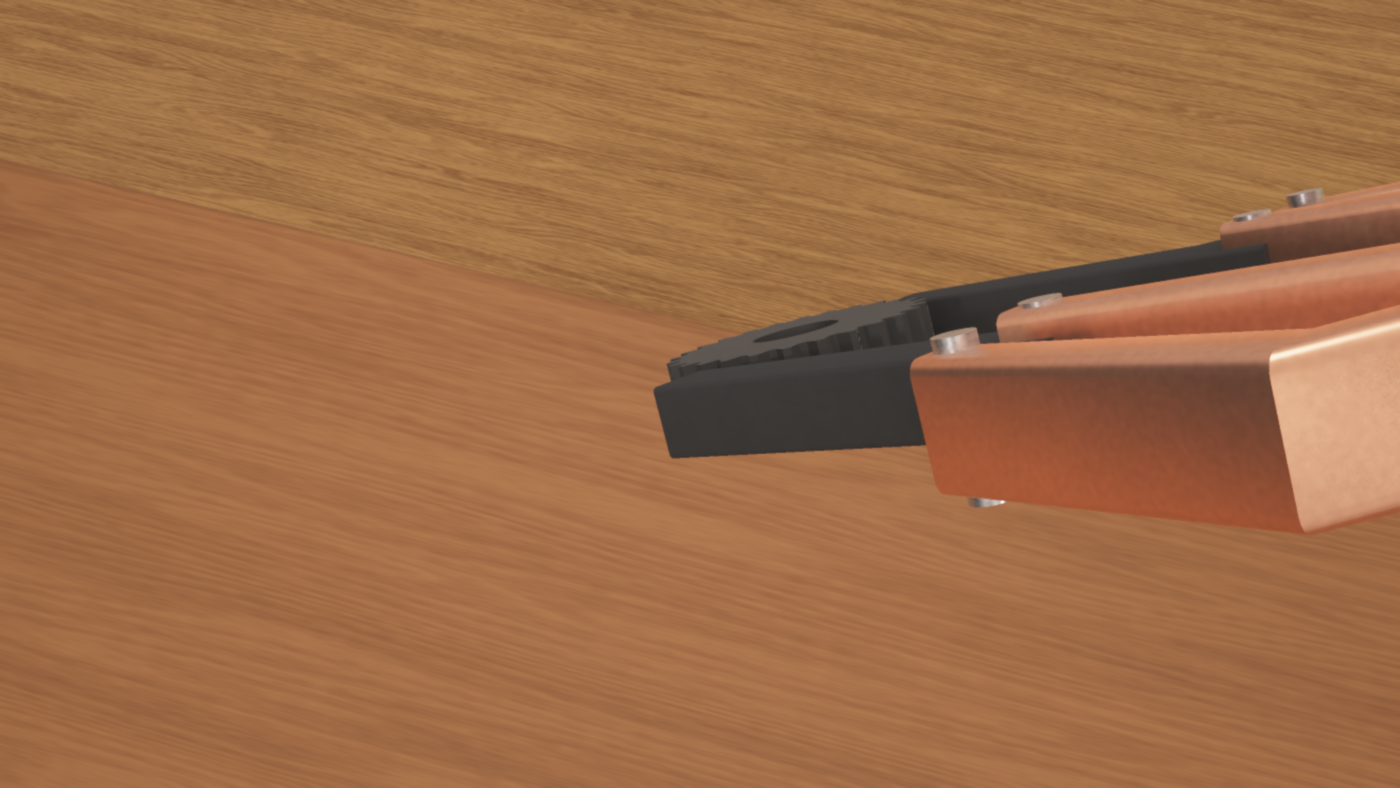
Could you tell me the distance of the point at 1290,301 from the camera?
132 mm

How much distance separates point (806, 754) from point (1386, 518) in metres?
0.192

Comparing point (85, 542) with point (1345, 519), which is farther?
point (85, 542)

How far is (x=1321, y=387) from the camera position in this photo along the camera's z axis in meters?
0.103

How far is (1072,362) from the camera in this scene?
12.2 centimetres

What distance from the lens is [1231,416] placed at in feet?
0.351

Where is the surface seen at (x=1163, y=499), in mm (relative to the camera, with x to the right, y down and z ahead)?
(36, 8, 116)

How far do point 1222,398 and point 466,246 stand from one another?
1.526 m

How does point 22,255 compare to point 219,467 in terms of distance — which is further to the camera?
point 22,255

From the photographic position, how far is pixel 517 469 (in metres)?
0.471

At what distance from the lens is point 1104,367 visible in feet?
0.387

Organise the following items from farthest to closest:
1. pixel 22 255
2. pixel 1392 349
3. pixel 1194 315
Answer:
pixel 22 255
pixel 1194 315
pixel 1392 349

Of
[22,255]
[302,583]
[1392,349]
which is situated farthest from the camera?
[22,255]

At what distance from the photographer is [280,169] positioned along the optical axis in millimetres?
1649

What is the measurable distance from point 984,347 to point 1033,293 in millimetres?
68

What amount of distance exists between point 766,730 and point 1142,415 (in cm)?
33.1

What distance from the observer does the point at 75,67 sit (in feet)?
5.644

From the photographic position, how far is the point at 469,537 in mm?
461

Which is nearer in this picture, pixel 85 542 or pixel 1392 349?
pixel 1392 349

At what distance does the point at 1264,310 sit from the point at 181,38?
1.776 meters

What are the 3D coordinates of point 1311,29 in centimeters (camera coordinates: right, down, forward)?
(69.5, -41.4, 170.5)

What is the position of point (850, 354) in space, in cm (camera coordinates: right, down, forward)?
(1.8, -0.5, 17.5)

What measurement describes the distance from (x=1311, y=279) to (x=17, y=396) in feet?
1.476
